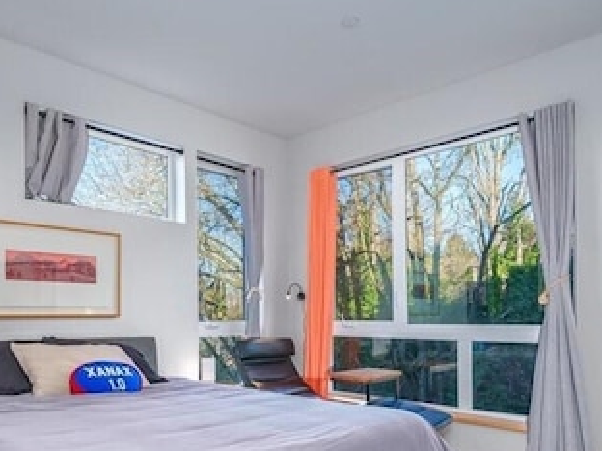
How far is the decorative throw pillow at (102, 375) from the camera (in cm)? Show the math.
Edge pixels: (69, 378), (142, 376)
Physical size: about 40.1 cm
Size in the image = sqrt((142 - 69)^2 + (378 - 376)^2) = 73 px
Focal length: about 540 px
Distance = focal length * physical size / size in the image = 540 * 40.1 / 73 = 296.6 cm
